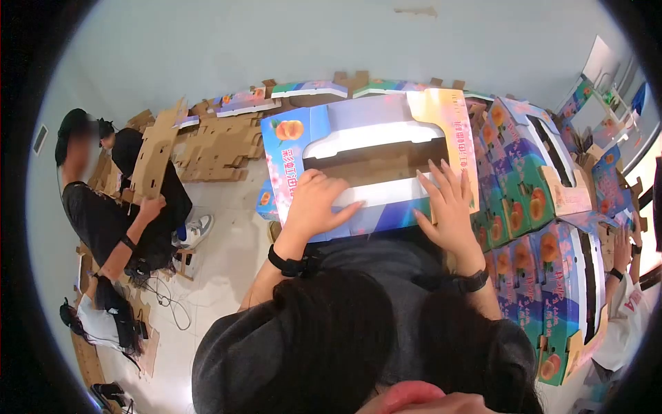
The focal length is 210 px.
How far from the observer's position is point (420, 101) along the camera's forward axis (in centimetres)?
32.3

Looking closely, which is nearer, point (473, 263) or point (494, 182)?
point (473, 263)

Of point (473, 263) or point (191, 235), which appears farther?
point (191, 235)

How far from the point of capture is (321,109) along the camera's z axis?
331 millimetres

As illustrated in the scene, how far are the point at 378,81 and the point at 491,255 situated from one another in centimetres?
114.2

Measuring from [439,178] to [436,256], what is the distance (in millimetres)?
177

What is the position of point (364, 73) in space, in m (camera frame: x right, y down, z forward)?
(0.098, -0.788, 1.093)

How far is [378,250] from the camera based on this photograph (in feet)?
1.457

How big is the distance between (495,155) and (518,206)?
0.635 feet

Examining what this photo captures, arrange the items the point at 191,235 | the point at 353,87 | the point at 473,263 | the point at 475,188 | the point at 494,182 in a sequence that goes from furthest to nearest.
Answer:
1. the point at 353,87
2. the point at 191,235
3. the point at 494,182
4. the point at 475,188
5. the point at 473,263

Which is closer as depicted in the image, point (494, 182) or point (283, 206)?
point (283, 206)

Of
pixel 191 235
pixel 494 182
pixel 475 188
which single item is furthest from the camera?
pixel 191 235

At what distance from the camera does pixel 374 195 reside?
1.239ft

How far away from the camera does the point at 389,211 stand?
0.385m

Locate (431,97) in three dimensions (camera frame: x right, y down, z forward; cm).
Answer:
(14.9, -19.0, 32.0)

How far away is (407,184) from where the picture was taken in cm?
37.6

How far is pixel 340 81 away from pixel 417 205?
1.079 m

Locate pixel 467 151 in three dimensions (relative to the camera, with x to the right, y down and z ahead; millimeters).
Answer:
(230, -102, 350)

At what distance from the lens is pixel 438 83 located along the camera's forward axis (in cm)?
105.5

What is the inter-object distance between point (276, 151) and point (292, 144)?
0.033m

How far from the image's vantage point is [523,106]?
1.433 ft

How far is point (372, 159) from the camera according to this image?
44.8 cm

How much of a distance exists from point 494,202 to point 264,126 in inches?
26.61
